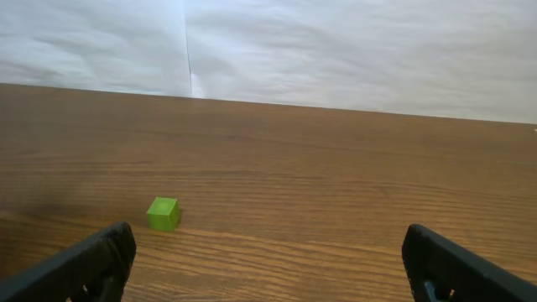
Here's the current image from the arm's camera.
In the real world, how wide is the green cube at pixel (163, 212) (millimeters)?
35
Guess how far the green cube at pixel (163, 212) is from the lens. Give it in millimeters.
302
